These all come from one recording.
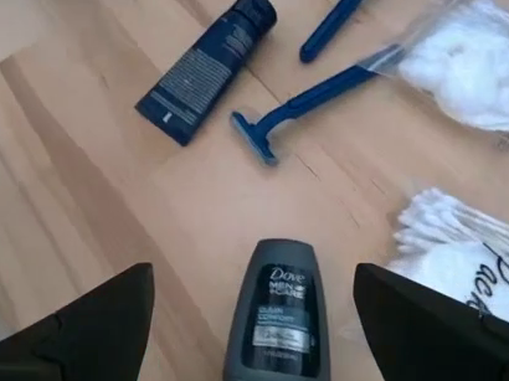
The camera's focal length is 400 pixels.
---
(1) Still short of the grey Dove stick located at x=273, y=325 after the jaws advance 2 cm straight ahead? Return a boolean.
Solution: True
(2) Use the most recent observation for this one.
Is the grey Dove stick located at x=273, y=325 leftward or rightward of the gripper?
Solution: Right.
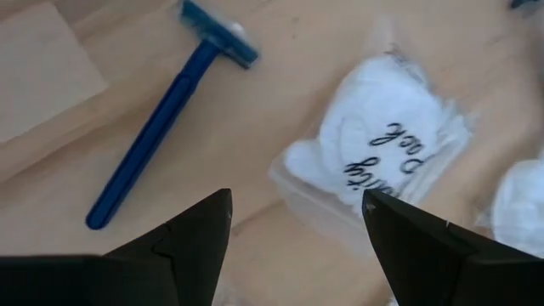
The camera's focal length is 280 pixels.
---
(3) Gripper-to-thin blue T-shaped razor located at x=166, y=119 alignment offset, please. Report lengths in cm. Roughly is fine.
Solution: Left 6 cm and up 3 cm.
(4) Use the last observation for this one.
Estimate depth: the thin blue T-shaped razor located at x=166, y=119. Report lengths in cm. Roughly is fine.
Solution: Roughly 12 cm.
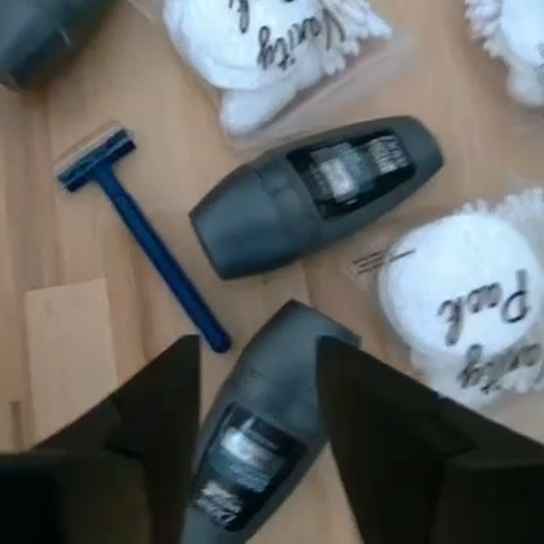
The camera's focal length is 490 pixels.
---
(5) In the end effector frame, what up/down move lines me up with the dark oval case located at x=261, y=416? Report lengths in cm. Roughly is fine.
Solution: Down 5 cm.
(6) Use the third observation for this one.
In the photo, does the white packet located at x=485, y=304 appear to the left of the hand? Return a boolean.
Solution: False
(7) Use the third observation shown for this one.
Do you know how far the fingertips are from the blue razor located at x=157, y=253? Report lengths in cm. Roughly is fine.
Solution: Roughly 12 cm.
